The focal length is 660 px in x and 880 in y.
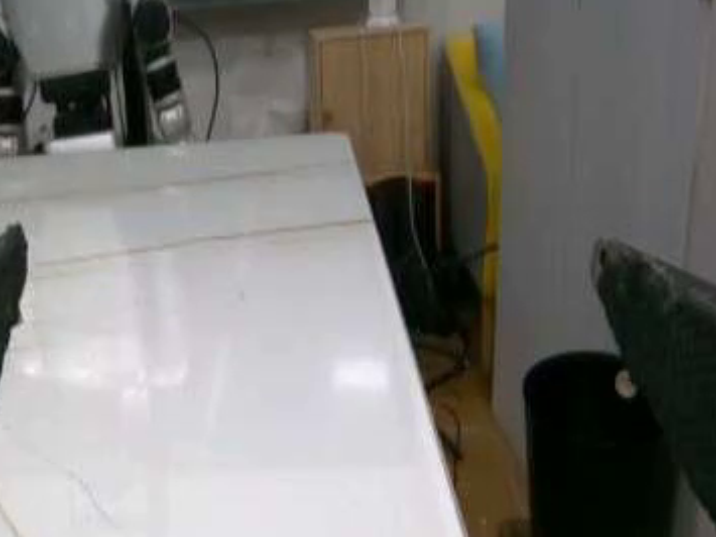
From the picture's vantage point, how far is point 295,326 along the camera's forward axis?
0.452 m

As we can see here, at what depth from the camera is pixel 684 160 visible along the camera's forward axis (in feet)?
3.414

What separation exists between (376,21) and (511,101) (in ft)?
2.413

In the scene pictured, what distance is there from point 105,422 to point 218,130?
2194 mm

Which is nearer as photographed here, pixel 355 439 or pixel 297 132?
pixel 355 439

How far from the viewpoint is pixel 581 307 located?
54.07 inches

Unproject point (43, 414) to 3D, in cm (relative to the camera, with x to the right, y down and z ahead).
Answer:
(-18.1, 6.4, 35.5)

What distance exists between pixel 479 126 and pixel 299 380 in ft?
5.700

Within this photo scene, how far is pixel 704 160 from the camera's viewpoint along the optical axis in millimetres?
997

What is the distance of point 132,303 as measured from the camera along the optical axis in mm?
482

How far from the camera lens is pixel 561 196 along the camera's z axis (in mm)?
1443

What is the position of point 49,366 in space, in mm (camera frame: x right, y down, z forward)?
(-202, 48, 403)

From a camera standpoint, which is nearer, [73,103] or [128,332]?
[128,332]

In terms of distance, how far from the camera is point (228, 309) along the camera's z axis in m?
0.472

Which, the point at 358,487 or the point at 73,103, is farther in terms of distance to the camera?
the point at 73,103

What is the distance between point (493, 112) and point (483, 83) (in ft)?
0.448

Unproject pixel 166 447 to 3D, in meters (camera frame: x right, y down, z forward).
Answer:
(-0.101, 0.070, 0.335)

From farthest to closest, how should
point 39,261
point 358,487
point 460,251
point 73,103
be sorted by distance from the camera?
1. point 460,251
2. point 73,103
3. point 39,261
4. point 358,487

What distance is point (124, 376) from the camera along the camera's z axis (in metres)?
0.394

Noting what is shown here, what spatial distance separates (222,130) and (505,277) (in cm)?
118.7

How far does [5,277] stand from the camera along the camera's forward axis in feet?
0.332

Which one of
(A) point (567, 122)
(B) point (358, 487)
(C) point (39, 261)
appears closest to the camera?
(B) point (358, 487)

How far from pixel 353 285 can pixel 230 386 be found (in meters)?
0.148
